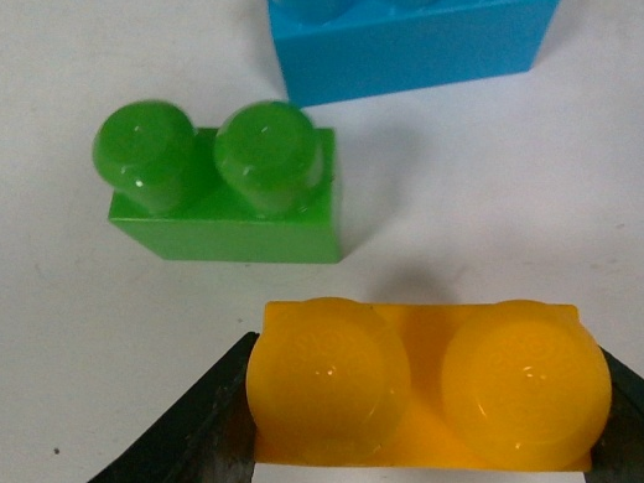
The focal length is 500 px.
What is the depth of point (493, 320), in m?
0.081
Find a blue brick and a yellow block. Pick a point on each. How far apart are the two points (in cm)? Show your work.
Blue brick: pixel (481, 31), depth ≈ 16.8 cm
Yellow block: pixel (499, 385), depth ≈ 7.6 cm
Difference across the image ≈ 10.0 cm
Depth difference = 16.8 − 7.6 = 9.2 cm
Distance = √(difference across the image² + depth difference²) = √(10.0² + 9.2²) = 13.6 cm
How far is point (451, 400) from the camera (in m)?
0.079
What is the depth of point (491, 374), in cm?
7.7
